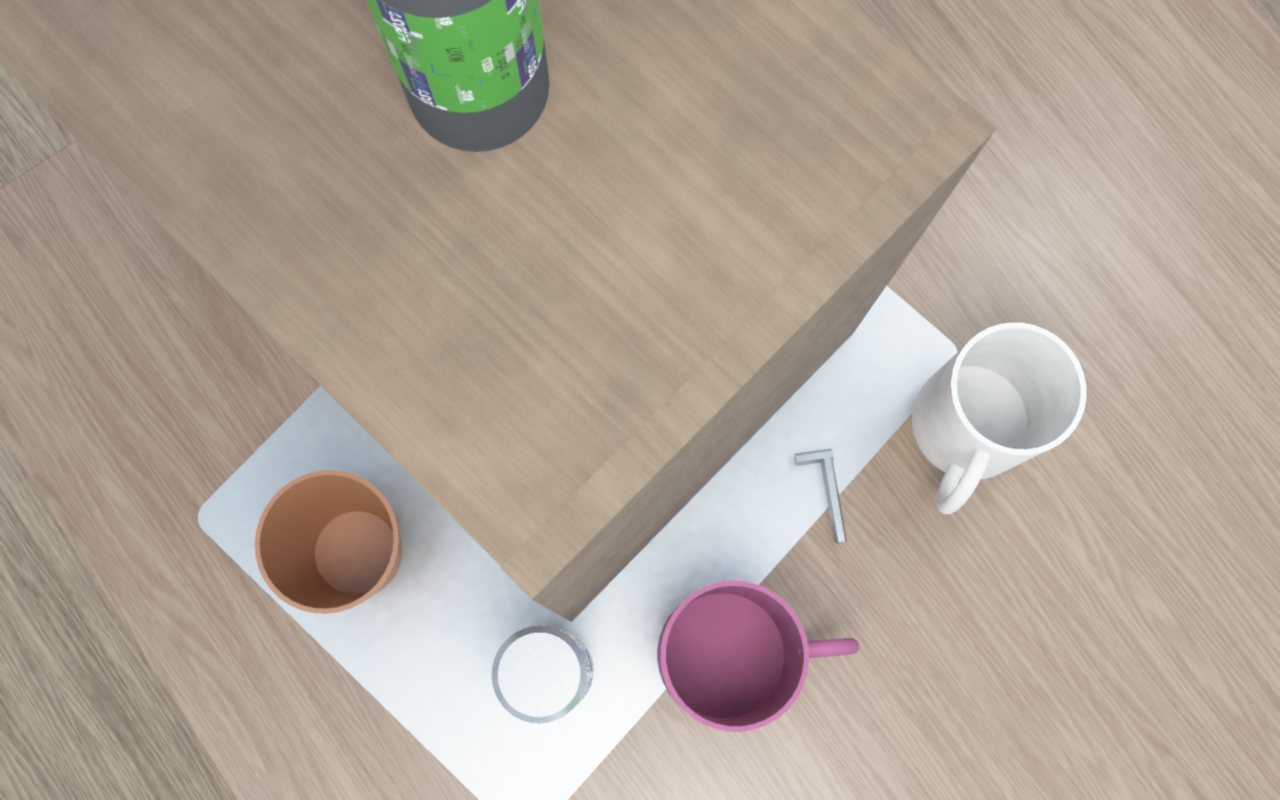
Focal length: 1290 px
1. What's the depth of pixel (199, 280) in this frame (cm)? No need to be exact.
89 cm
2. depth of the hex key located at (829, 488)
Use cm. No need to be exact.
86 cm
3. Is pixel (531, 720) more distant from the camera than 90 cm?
No
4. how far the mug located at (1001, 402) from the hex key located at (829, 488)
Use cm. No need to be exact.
13 cm
